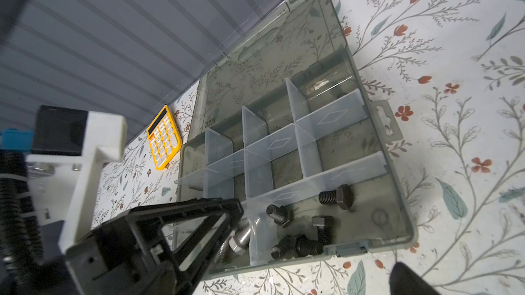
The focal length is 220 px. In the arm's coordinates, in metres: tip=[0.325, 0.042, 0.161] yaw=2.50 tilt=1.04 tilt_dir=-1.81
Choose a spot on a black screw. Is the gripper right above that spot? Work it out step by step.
Black screw: pixel (339, 197)
Spot straight below the gripper: (366, 266)
Gap right in the picture ≈ -0.010 m
Gap up in the picture ≈ 0.059 m
Picture right, in the arm's axes = (cos(yaw), sin(yaw)) = (cos(2.50), sin(2.50)) = (-0.801, 0.598)
Picture up, in the arm's axes = (-sin(yaw), cos(yaw)) = (-0.598, -0.801)
Move = gap right · picture right + gap up · picture up = -0.010 · (-0.801, 0.598) + 0.059 · (-0.598, -0.801) = (-0.027, -0.053) m
Target = tip + move = (0.325, 0.042) + (-0.027, -0.053) = (0.298, -0.011) m
Length of the move = √((-0.027)² + (-0.053)²) = 0.059 m
Lined up (within 0.02 m)? 0.059 ≥ 0.02, so no
